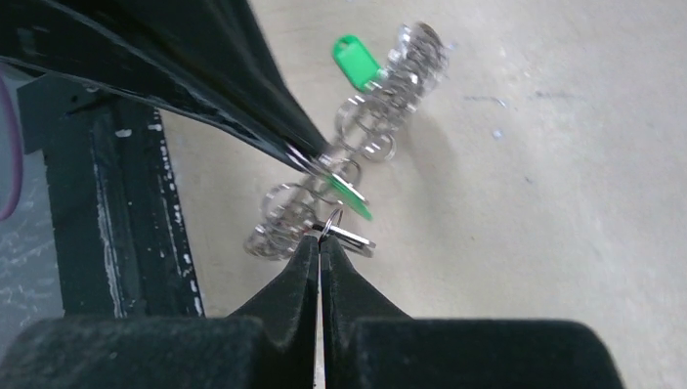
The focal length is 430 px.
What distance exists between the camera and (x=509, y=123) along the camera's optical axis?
0.280m

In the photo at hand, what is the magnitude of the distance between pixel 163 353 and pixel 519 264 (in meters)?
0.262

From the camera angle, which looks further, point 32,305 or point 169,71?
point 32,305

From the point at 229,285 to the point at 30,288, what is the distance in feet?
0.548

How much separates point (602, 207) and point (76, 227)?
14.58 inches

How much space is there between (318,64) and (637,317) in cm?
25.9

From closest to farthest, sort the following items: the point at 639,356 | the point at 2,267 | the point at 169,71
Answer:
the point at 169,71 < the point at 639,356 < the point at 2,267

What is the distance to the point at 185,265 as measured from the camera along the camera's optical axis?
0.994 ft

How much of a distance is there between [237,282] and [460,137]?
0.182 meters

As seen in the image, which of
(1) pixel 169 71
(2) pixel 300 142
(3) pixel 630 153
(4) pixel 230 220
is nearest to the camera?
(1) pixel 169 71

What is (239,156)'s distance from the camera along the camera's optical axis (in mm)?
314

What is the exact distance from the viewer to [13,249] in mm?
330

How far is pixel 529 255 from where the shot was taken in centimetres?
26.3

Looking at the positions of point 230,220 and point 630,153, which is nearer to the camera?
point 630,153

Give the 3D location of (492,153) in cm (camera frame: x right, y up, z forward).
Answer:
(9.5, 2.6, 27.8)

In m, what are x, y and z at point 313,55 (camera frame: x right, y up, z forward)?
(-0.023, 0.104, 0.317)

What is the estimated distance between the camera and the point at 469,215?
0.898ft

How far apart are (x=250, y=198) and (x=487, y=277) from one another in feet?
0.552

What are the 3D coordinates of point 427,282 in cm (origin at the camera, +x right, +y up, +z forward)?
(5.3, -5.6, 27.1)

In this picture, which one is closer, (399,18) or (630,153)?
(630,153)

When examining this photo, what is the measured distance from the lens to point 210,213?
0.310 metres

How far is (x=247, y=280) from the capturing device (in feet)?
0.966

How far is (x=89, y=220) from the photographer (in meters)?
0.321
